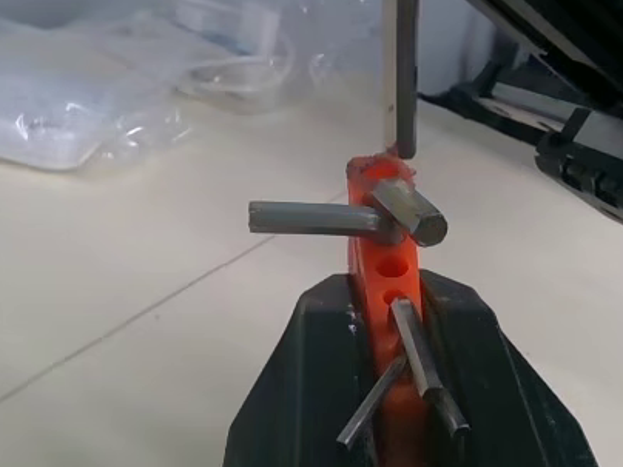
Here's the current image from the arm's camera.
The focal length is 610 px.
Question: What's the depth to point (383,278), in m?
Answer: 0.082

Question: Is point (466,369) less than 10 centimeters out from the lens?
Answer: Yes.

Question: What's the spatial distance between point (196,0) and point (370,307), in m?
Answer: 0.574

